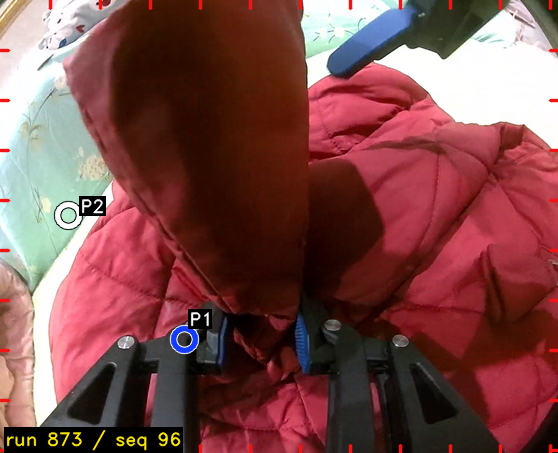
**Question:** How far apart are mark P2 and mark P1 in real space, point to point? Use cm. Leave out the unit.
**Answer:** 36.9

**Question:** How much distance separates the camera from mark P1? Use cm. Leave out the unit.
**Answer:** 6.5

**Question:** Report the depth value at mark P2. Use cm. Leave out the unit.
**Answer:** 25.4

